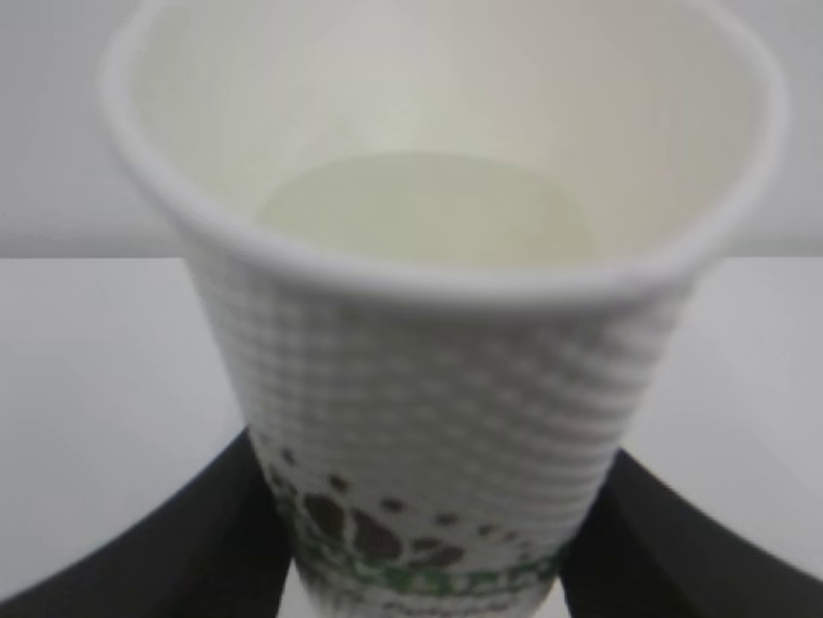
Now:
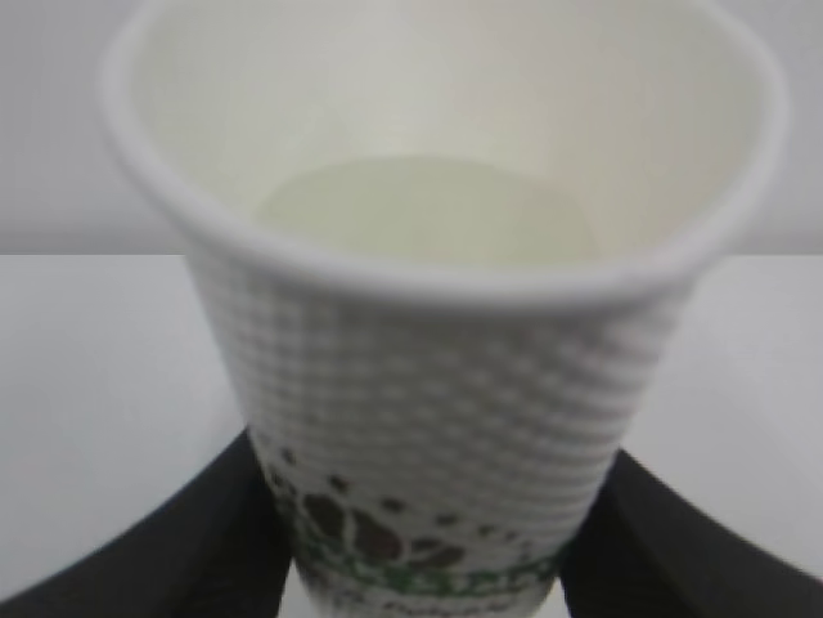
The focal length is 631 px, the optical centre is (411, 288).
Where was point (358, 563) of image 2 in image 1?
on the gripper
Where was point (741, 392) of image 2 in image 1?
[675, 370]
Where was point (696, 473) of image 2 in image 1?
[632, 432]
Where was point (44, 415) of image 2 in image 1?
[110, 391]
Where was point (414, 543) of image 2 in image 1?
moved
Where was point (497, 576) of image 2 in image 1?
on the gripper
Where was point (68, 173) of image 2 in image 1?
[115, 191]
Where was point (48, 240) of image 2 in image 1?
[95, 247]
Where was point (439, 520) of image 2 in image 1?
moved
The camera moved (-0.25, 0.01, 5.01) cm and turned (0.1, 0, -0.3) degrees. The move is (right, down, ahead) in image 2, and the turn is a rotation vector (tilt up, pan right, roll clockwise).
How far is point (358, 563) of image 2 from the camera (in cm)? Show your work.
In image 1: it moves with the camera, so can't triangulate
Depth ≈ 8.6 cm
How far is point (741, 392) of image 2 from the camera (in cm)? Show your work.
In image 1: (675, 370)
Lens distortion: small
With the camera's turn undone = (675, 370) rotated by (-0.1, 0, 0.3) degrees = (675, 373)
Shift in x = 675 - 741 = -66 px
Pixels from centre = 675 - 411 = 264 px
Depth = (focal length × move right - pixels from centre × move ahead) / shift = (631 × (-0.25) - 264 × 5.01) / (-66) = (-157.75 - 1322.64) / (-66) = -1480.39 / (-66) = 22.4 cm
